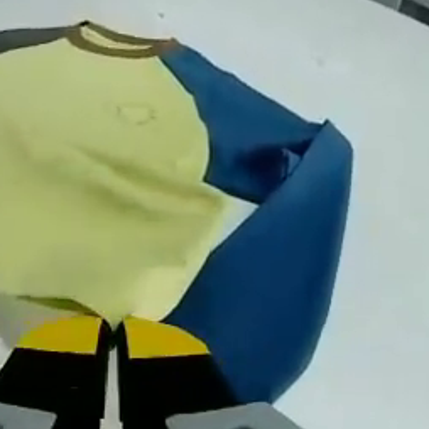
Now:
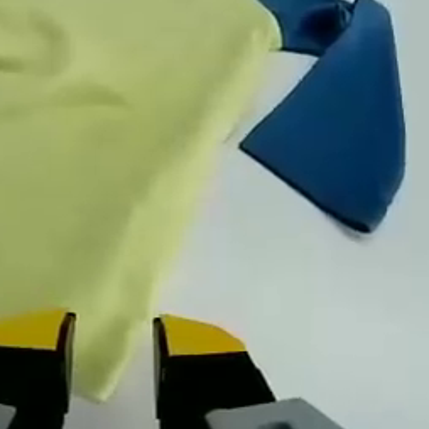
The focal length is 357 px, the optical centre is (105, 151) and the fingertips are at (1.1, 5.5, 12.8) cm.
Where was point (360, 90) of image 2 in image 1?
[297, 249]
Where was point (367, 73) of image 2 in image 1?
[308, 229]
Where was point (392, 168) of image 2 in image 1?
[315, 333]
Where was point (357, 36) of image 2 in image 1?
[304, 182]
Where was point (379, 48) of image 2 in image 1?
[327, 198]
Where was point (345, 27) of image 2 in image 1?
[288, 175]
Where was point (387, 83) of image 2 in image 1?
[327, 242]
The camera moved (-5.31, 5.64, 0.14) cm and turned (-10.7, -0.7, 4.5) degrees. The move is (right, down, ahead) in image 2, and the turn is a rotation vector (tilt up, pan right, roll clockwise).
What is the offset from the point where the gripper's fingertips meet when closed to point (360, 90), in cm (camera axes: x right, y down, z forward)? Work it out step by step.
In image 1: (297, 249)
Lens distortion: too large to triangulate
Estimated depth ≈ 19.1 cm
Right of the camera ≈ 17.0 cm
Down from the camera ≈ -4.1 cm
Offset = (right, down, depth) − fingertips = (17.0, -4.1, 19.1) − (1.1, 5.5, 12.8) = (15.9, -9.6, 6.3) cm
Between the fingers? no
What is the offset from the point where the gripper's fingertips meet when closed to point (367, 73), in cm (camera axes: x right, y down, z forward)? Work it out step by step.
In image 1: (308, 229)
Lens distortion: too large to triangulate
Estimated depth ≈ 19.7 cm
Right of the camera ≈ 18.4 cm
Down from the camera ≈ -5.5 cm
Offset = (right, down, depth) − fingertips = (18.4, -5.5, 19.7) − (1.1, 5.5, 12.8) = (17.3, -11.0, 6.9) cm
Between the fingers? no
